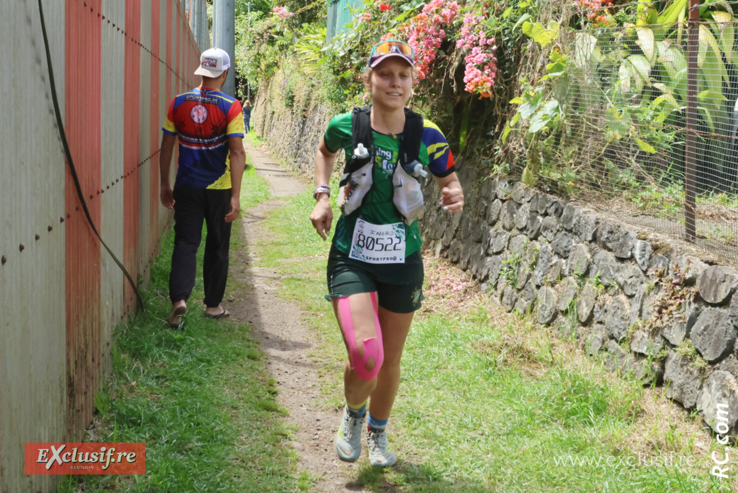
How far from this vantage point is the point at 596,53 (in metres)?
5.43

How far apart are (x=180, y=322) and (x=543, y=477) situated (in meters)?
2.90

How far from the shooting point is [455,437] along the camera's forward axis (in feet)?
13.1

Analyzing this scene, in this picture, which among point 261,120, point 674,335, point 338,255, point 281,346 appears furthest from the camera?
point 261,120

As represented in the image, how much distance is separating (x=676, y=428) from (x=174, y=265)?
11.8 feet

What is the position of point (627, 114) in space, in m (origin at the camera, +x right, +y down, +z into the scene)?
(1.89, -0.96, 5.11)

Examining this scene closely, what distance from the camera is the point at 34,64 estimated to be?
2.64 meters

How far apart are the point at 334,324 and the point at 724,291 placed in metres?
3.21

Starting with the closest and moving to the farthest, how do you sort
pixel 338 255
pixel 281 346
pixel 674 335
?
pixel 338 255, pixel 674 335, pixel 281 346

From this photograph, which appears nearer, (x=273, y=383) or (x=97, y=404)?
(x=97, y=404)

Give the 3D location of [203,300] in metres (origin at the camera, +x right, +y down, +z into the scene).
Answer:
(-1.40, 0.46, 5.90)

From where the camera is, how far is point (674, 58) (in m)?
4.70

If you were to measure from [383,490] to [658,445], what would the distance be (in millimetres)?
1491

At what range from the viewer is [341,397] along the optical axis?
4.54 metres

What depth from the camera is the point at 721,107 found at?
4.48 metres

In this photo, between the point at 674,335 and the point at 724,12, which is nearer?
the point at 674,335

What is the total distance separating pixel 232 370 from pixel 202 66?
2348mm

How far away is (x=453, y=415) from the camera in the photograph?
426cm

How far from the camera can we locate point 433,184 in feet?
28.1

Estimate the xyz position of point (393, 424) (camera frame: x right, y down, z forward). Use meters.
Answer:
(0.15, 1.07, 4.19)

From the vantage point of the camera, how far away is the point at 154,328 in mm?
5062

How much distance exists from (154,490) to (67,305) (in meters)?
0.92
